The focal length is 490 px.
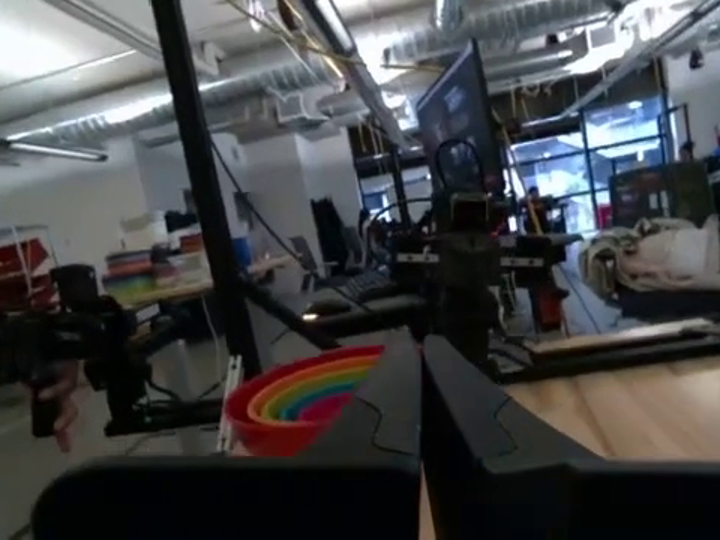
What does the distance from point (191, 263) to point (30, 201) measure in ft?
10.768

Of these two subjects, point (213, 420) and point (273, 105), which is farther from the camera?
point (273, 105)

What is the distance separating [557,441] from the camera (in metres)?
0.061

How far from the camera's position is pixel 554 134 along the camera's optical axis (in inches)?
200.13

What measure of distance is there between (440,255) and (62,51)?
4.319 meters

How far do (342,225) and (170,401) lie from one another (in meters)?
4.454

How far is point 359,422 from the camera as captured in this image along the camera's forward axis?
67 millimetres

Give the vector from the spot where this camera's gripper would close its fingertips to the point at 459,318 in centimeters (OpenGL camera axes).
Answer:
(13.6, -5.4, -61.5)

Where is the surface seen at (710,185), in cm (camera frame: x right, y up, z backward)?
(169.2, 40.9, -229.9)

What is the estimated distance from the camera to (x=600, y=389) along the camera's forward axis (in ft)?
2.080

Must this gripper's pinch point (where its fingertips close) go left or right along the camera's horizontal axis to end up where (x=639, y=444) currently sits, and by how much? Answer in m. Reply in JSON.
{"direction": "right", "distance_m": 0.272}

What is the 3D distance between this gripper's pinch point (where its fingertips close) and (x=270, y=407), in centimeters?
50.6

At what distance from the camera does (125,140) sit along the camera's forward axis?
15.498ft

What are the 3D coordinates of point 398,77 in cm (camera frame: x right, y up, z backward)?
(34.4, 172.0, -434.5)

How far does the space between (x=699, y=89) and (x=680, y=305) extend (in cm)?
403.6

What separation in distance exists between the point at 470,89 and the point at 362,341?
663 millimetres

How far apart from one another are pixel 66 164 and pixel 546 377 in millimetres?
5203

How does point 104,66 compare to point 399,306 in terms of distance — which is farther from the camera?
point 104,66

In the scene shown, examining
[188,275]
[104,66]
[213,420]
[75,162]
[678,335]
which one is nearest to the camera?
[678,335]

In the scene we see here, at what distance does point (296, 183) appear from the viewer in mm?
5341

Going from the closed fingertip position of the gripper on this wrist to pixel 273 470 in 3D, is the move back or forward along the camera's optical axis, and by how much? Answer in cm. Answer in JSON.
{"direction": "back", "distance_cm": 7.4}

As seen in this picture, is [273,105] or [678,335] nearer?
[678,335]

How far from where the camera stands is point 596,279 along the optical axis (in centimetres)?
220.7

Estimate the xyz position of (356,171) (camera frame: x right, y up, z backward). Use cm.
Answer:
(-3.7, 106.9, -532.3)

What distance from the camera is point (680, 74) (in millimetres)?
4899

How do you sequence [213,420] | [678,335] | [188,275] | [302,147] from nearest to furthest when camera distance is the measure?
[678,335]
[213,420]
[188,275]
[302,147]

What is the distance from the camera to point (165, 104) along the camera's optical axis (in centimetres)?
440.8
